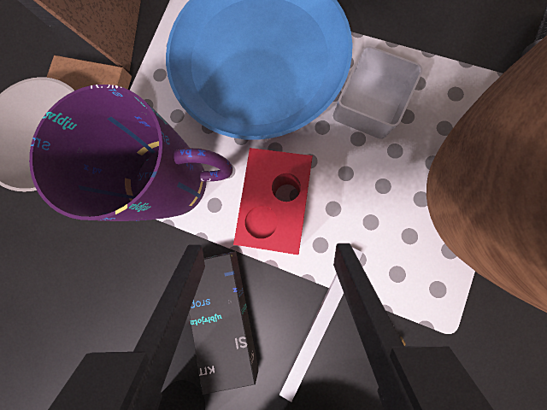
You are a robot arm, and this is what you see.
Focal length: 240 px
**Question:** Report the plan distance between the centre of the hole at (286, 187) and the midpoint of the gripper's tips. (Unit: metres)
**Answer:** approximately 0.050 metres

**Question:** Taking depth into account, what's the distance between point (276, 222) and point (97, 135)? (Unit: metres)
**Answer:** approximately 0.161 metres

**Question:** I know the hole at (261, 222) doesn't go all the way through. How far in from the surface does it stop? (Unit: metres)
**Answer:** approximately 0.005 metres

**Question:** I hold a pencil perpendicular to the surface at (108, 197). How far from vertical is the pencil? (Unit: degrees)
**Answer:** approximately 85 deg

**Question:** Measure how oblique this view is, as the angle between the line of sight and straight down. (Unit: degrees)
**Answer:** approximately 8 deg

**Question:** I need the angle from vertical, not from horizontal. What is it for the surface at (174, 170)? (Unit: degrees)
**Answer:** approximately 2 deg

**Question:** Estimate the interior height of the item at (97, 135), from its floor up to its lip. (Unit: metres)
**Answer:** approximately 0.094 metres

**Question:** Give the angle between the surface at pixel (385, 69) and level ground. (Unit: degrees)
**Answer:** approximately 90 deg

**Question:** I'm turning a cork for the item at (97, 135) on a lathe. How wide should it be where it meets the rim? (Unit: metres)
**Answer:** approximately 0.084 metres

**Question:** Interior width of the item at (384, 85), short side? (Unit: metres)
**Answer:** approximately 0.055 metres

